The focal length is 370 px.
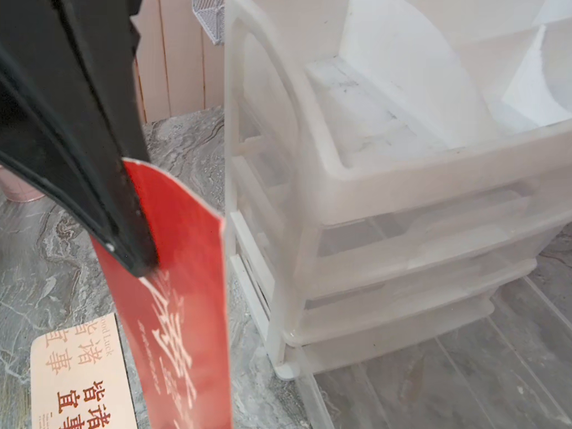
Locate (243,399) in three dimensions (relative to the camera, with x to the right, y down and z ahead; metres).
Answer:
(-0.041, 0.163, 0.336)

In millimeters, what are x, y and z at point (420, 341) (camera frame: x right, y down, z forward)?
(127, 120, 404)

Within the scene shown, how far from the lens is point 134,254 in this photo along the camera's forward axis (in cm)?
9.0

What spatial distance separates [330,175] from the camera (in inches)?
7.89

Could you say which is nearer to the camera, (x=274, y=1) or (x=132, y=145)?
(x=132, y=145)

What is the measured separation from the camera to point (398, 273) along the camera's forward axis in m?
0.282

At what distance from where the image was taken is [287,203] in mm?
252

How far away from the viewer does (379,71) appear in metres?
0.306

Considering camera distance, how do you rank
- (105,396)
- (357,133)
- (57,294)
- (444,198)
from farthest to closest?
1. (57,294)
2. (105,396)
3. (357,133)
4. (444,198)

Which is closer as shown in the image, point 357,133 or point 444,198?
point 444,198

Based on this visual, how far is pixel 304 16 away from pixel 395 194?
16.4cm

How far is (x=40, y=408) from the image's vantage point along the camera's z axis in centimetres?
29.1

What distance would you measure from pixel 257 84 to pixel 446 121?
0.121m

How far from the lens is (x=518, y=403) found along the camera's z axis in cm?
37.6

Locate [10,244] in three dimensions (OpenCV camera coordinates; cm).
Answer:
(-36.5, 3.5, 42.2)

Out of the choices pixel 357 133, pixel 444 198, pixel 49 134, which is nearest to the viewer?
pixel 49 134

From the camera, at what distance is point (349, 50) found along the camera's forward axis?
0.329 metres

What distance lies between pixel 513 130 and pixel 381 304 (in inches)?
5.53

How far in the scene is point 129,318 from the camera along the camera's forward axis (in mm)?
122

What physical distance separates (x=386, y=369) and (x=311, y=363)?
71mm

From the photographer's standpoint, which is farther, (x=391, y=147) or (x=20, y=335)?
(x=20, y=335)

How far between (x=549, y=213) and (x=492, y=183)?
106 millimetres

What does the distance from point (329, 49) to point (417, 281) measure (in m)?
0.188
